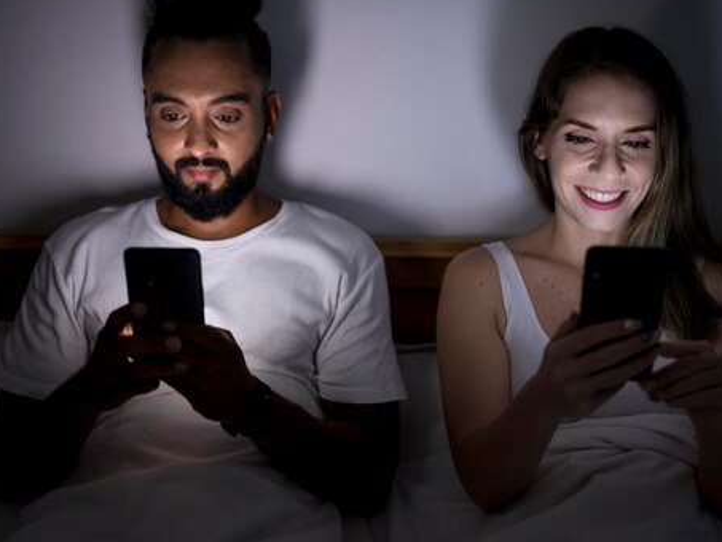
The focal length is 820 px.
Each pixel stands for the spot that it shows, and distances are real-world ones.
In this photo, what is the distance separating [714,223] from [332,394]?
949 mm

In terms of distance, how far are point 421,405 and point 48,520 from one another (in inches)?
26.8

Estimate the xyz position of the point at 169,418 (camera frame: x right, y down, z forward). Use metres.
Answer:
(-0.31, 0.24, 1.34)

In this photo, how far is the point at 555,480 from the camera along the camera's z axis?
123cm

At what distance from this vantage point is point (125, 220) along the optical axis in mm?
1474

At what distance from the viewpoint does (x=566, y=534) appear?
1.13 meters

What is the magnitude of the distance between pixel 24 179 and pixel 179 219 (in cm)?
49

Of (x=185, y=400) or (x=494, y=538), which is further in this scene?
(x=185, y=400)

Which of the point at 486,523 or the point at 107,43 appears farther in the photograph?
the point at 107,43

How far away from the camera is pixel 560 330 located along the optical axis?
1046 mm

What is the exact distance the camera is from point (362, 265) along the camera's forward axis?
1.44 meters

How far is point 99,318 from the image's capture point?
4.64ft

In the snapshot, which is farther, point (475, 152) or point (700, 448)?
point (475, 152)

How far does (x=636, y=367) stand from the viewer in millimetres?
1001

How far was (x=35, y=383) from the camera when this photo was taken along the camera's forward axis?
4.42ft

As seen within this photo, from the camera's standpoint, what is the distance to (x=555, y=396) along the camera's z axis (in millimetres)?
1047

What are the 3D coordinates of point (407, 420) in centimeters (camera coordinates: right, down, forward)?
(9, 28, 153)

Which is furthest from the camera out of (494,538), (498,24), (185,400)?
(498,24)

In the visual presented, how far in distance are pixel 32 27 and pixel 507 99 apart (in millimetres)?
993

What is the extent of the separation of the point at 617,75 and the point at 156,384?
0.88 m

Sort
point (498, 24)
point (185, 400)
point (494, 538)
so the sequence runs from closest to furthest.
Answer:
1. point (494, 538)
2. point (185, 400)
3. point (498, 24)

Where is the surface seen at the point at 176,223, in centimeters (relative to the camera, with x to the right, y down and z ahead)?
(-33, -8, 147)

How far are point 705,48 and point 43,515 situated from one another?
1.51 metres
